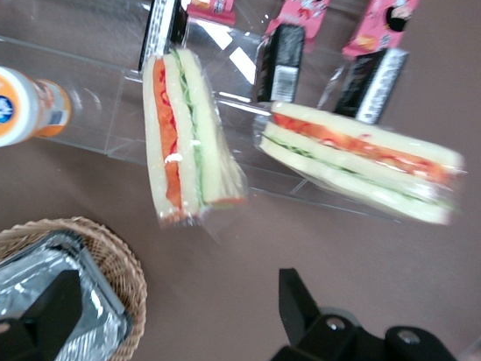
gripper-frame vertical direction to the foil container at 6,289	down
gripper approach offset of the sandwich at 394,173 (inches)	3.0
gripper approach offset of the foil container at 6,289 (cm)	24.0
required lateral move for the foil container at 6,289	left
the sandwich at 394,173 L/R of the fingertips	right
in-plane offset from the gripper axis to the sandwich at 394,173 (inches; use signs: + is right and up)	[5.4, 1.3]
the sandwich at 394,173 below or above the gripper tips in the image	above
